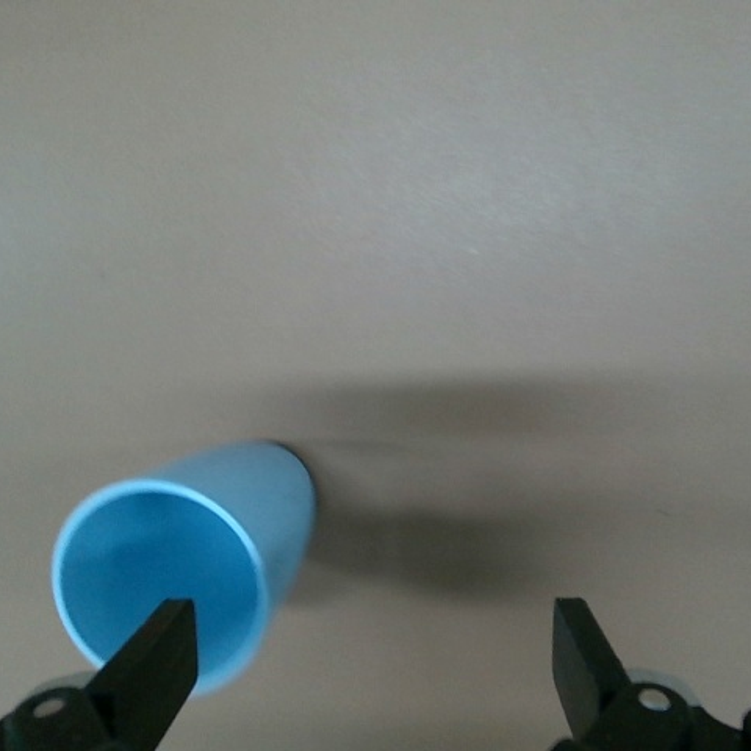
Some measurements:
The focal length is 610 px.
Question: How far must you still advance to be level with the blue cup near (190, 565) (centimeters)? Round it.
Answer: Around 11 cm to go.

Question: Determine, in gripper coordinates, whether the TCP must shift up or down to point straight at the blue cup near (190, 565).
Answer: Go down.

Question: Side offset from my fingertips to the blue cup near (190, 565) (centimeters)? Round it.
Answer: For the blue cup near (190, 565): 9 cm left.

